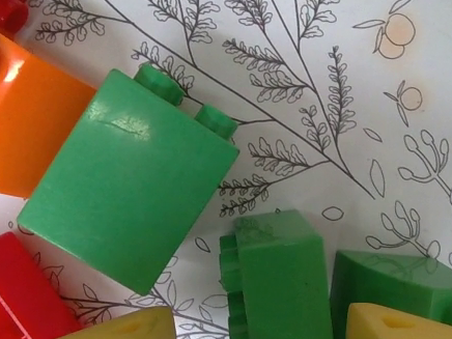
Which side of the green lego at [273, 260], left or right as the camera sees it, would you poke so that it slides farther from the orange brick at [1, 110]?
Answer:
left
Mirror this picture across its horizontal midline: is the orange brick at [1, 110] now right or left of centre?
Answer:
left
Seen from the camera, which direction should I sweep my arm to get from the green lego at [273, 260] over to the green brick at [418, 286]: right or left?
Answer:
right
